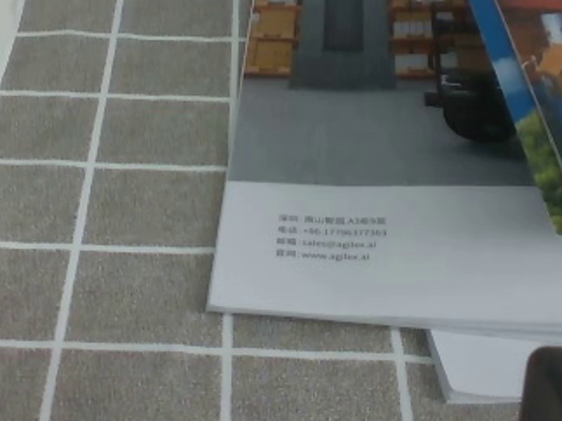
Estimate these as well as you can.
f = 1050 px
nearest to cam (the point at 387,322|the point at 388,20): point at 387,322
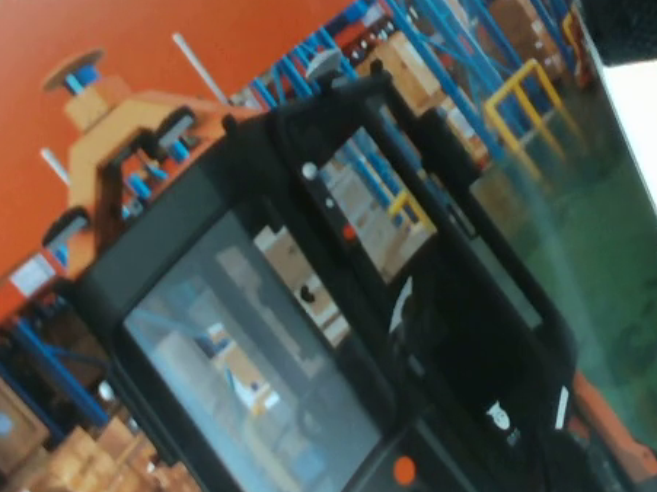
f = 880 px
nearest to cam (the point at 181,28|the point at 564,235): point at 181,28
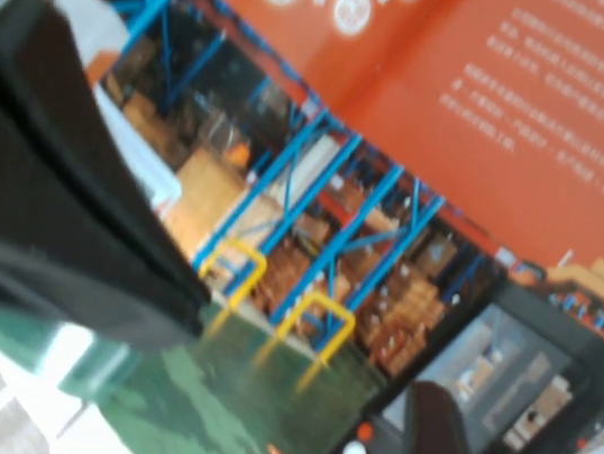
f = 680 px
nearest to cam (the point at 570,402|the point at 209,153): point at 570,402
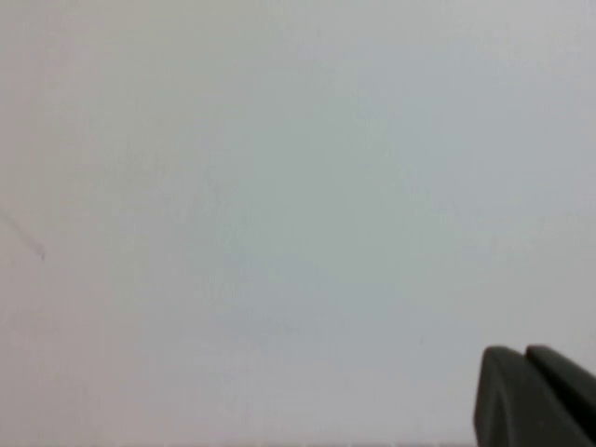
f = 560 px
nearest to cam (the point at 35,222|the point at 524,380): point at 524,380
